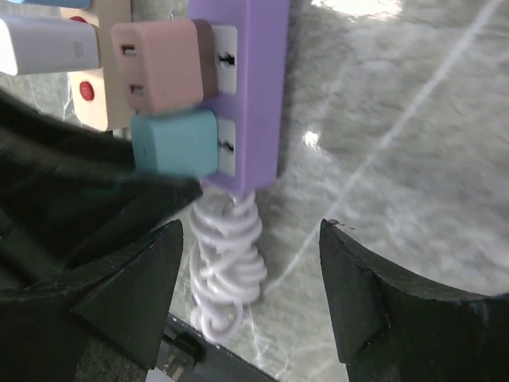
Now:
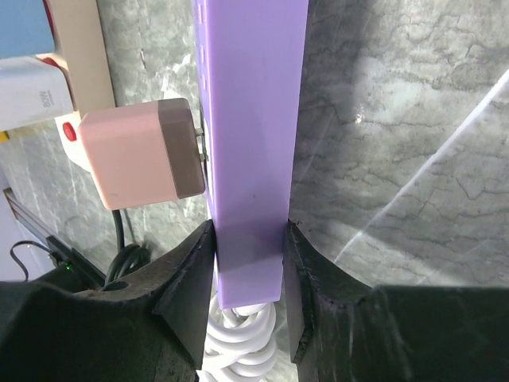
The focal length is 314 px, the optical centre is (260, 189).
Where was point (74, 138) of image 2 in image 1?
[92, 97]
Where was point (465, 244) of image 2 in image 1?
[454, 153]
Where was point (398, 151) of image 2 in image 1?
[403, 82]
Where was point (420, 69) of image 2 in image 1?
[421, 13]
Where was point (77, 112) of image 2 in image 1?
[101, 70]
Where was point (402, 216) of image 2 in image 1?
[404, 138]
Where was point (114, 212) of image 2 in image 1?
hidden
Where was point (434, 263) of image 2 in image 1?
[430, 175]
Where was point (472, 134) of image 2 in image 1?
[459, 61]
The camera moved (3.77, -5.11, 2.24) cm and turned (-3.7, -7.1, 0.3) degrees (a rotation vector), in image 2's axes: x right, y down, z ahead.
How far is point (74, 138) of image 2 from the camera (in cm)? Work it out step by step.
Same point in image 1: (92, 97)
Lens distortion: small
Without the rotation = (92, 97) rotated by (3.7, 7.1, -0.3) degrees = (136, 81)
Shift in x = 136 - 74 = 62 px
Pixels from centre = 136 - 260 = -124 px
Depth = (focal length * move right - pixels from centre * move ahead) / shift = (314 * 3.77 - (-124) * 2.24) / 62 = (1183.78 - (-277.76)) / 62 = 1461.54 / 62 = 23.6 cm
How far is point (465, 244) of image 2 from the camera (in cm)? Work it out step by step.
Same point in image 1: (454, 153)
Lens distortion: small
Without the rotation = (454, 153) rotated by (3.7, 7.1, -0.3) degrees = (515, 127)
Shift in y = 127 - 244 = -117 px
Pixels from centre = 127 - 189 = -62 px
Depth = (focal length * move down - pixels from centre * move ahead) / shift = (314 * (-5.11) - (-62) * 2.24) / (-117) = (-1604.54 - (-138.88)) / (-117) = -1465.66 / (-117) = 12.5 cm
